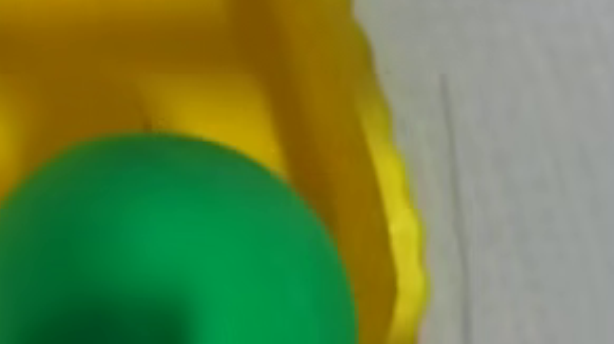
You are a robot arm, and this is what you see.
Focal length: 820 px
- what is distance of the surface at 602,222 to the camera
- roughly 32.7 centimetres
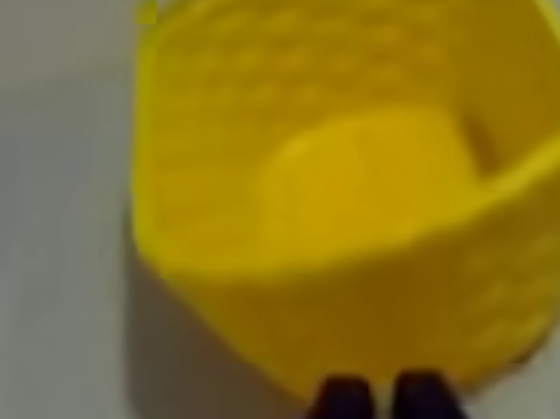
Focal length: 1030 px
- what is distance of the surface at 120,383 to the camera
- roughly 50.7 centimetres
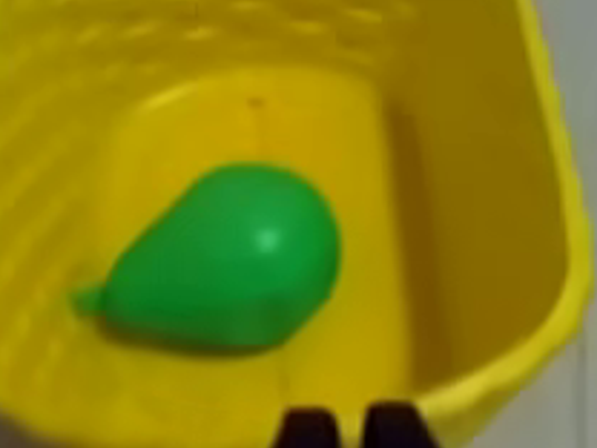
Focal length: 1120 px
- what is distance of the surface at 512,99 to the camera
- roughly 37.6 centimetres
